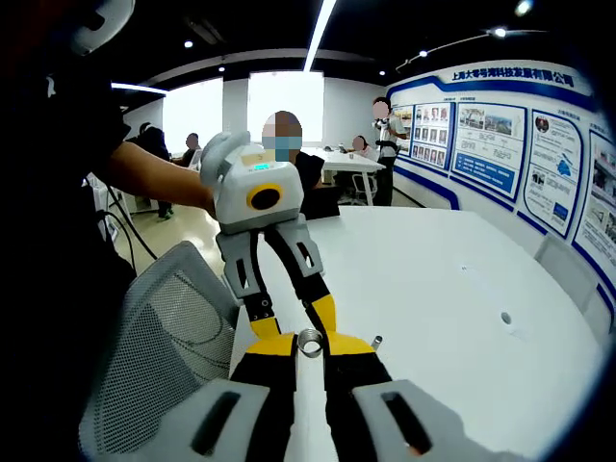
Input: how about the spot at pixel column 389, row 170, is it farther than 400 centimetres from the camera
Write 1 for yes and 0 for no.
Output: 0
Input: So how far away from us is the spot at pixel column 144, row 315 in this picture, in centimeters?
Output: 19
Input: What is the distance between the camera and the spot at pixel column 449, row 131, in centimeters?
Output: 214
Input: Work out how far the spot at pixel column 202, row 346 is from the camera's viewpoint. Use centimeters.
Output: 26
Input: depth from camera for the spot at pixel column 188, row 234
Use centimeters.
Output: 220
